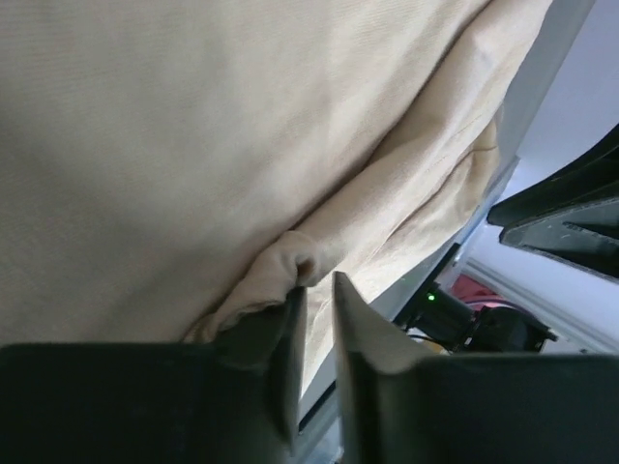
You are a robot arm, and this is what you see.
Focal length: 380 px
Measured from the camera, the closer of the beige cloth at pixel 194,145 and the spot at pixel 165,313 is the beige cloth at pixel 194,145.
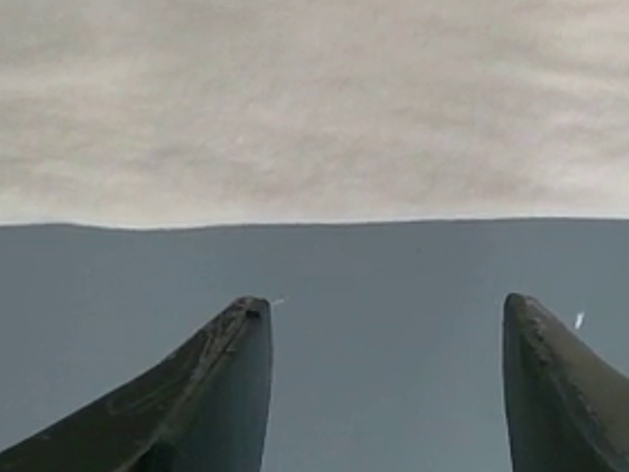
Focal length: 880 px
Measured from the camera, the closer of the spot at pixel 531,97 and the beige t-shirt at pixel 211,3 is the beige t-shirt at pixel 211,3.
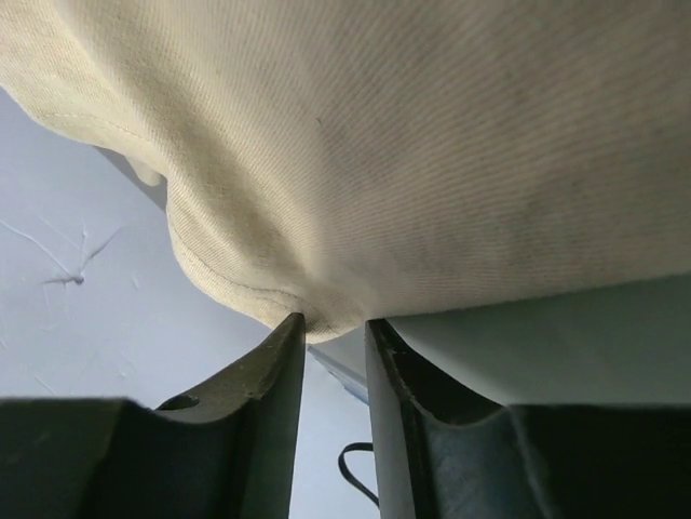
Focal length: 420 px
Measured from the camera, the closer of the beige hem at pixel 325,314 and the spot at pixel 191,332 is the beige hem at pixel 325,314.
